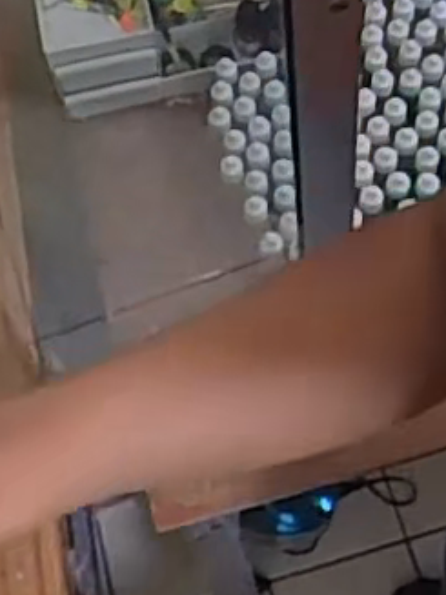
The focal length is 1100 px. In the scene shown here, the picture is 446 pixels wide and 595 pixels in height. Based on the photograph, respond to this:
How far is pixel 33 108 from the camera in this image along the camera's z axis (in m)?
0.893

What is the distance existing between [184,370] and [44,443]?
0.063 metres

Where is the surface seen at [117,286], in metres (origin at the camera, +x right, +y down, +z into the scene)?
(-0.084, -0.009, 0.881)

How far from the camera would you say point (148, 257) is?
0.883m

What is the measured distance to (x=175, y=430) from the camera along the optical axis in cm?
43.8

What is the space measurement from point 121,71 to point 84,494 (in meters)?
0.514

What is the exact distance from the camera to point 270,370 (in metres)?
0.452

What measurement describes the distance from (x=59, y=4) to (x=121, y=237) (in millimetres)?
196

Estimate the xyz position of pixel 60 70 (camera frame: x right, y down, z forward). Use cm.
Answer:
(-12.8, -18.0, 85.3)

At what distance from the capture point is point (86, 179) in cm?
88.4

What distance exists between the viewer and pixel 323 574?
58.44 inches

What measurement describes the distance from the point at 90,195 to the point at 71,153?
0.136ft

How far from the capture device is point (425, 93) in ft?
2.844

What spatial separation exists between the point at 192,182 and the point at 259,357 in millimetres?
467

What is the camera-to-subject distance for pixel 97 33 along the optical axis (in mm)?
851

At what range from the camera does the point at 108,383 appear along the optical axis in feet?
1.445

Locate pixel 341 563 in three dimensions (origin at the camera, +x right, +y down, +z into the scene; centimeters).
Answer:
(15.4, 34.2, 148.7)
